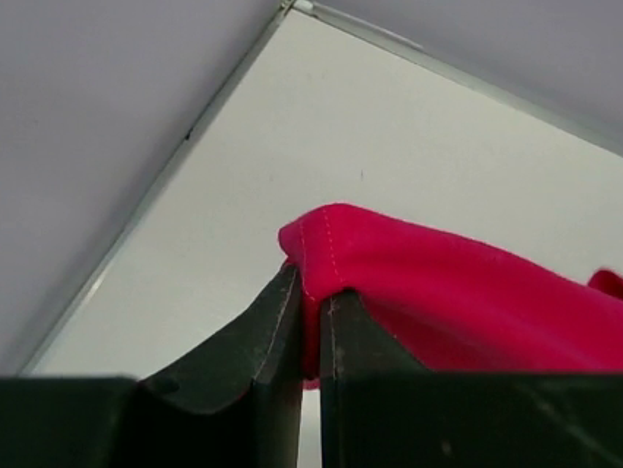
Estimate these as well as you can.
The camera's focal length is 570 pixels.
> If I drew a straight line from point (78, 78) to point (136, 325), how long would it be in centimeters?
about 26.0 centimetres
> Guess how far point (268, 152) is from the lens. Use centimeters.
about 70.3 centimetres
> Which is farther from the spot the photo was taken from, point (208, 35) or point (24, 15)?
point (208, 35)
> is the camera less than 30 centimetres away from point (136, 325)
no
> Tell me how far into the scene point (87, 24) sits, measured from the camera. Use centimeters.
about 45.7 centimetres
> Q: distance between point (24, 15) and point (242, 224) in centimeters?
about 32.6 centimetres
